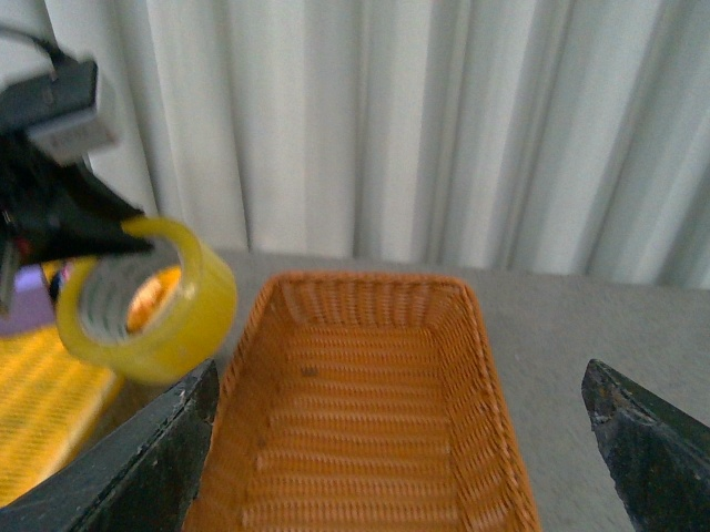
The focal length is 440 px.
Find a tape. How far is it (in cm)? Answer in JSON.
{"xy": [191, 327], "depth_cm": 27.4}
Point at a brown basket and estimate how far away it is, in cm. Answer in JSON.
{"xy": [363, 420], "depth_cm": 41.3}
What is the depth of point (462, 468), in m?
0.363
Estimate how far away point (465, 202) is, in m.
0.666
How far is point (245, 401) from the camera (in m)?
0.386
